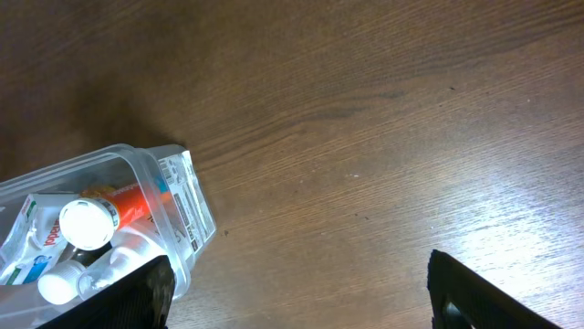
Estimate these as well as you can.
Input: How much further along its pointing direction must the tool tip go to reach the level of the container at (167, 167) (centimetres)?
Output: 16.2 centimetres.
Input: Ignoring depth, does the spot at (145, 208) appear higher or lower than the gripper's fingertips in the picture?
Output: Higher.
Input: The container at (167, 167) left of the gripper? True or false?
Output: True.
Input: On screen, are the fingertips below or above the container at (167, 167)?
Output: Below.
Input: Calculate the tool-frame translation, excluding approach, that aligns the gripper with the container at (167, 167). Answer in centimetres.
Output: Left 10.8 centimetres / down 4.0 centimetres.
